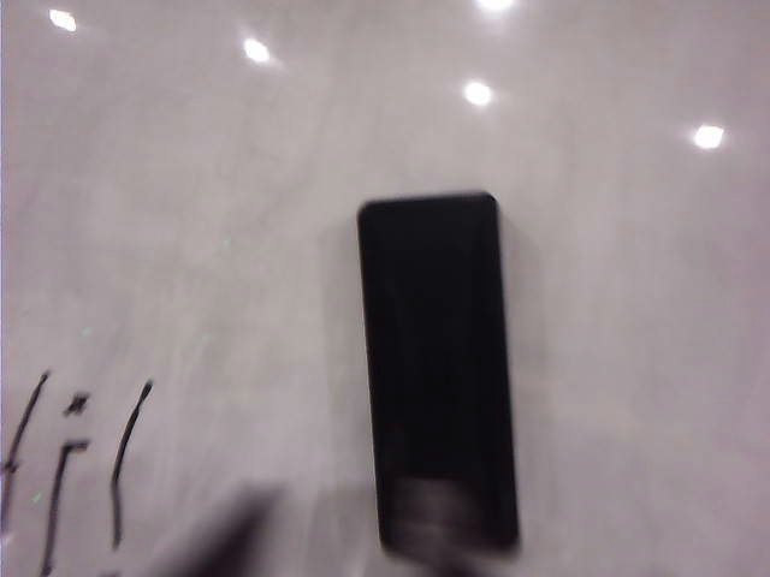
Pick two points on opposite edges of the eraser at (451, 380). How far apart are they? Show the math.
Physical size ≈ 5.4 cm
Endpoints: (370, 386), (509, 377)
Apparent size = sqrt((509 - 370)^2 + (386 - 377)^2) = 139 px
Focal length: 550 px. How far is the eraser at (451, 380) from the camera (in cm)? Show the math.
Depth = focal length * physical size / apparent size = 550 * 5.4 / 139 = 21.4 cm
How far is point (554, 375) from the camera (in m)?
0.211
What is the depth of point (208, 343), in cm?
23.6
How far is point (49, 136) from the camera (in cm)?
24.4
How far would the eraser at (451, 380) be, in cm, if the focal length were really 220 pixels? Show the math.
Depth = focal length * physical size / apparent size = 220 * 5.4 / 139 = 8.5 cm
